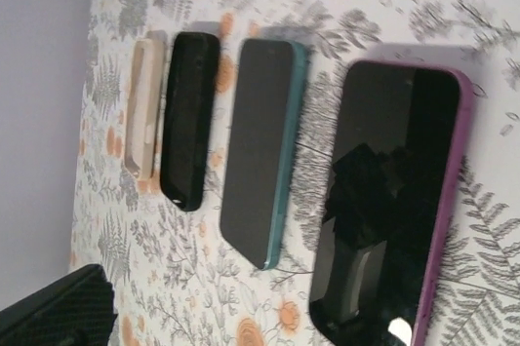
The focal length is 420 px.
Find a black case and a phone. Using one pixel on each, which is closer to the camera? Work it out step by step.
Black case: pixel (196, 47), depth: about 36.3 cm
Phone: pixel (271, 58), depth: about 26.2 cm
Compare the depths: 26.2 < 36.3
Answer: phone
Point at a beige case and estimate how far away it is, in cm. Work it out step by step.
Position in the image: (147, 55)
Edges: (136, 177), (149, 34)
Size in pixels = sqrt((149 - 136)^2 + (177 - 34)^2) = 144 px
Real size: about 15.8 cm
Distance from the camera = focal length * real size / size in pixels = 420 * 15.8 / 144 = 46.1 cm
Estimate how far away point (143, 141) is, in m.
0.44
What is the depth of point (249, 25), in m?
0.31
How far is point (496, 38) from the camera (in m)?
0.16
